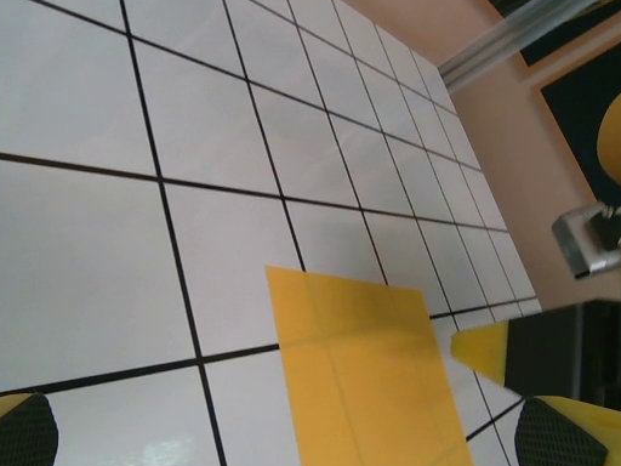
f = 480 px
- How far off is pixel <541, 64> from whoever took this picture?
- 78.7 centimeters.
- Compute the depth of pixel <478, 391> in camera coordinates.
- 43.8 centimeters.
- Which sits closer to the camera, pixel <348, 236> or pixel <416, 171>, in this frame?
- Pixel <348, 236>.
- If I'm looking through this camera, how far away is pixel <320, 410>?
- 27.8 centimeters.
